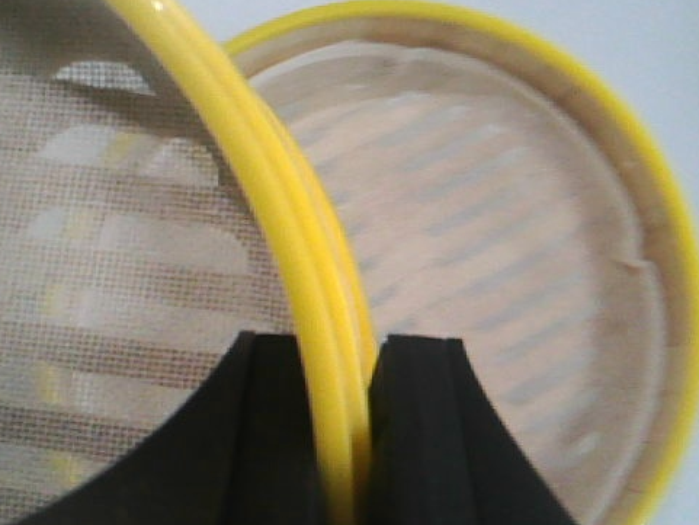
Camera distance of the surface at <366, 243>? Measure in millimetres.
That's 272 millimetres.
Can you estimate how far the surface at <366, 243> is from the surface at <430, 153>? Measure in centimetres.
Roughly 4.5 centimetres in a straight line.
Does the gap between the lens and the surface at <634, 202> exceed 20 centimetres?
yes
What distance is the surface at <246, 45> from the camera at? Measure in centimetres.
It's about 24.7 centimetres away.
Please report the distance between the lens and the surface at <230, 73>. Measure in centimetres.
9.2 centimetres from the camera.
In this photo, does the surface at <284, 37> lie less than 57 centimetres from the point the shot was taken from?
yes
